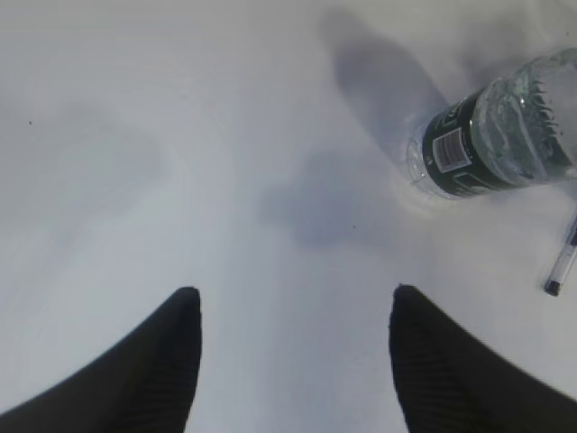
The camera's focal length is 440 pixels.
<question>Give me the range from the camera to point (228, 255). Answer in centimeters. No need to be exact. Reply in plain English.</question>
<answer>In this image, the depth of point (228, 255) is roughly 27 cm.</answer>
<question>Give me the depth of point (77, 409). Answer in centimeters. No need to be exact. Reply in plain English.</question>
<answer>The distance between the lens and point (77, 409) is 7 cm.</answer>
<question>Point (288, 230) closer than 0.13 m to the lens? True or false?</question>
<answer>false</answer>
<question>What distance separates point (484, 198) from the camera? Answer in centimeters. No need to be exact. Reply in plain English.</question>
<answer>The distance from the camera to point (484, 198) is 31 cm.</answer>
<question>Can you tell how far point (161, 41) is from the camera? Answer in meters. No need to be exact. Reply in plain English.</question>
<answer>From the lens, point (161, 41) is about 0.27 m away.</answer>
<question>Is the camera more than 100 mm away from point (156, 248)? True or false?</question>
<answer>true</answer>
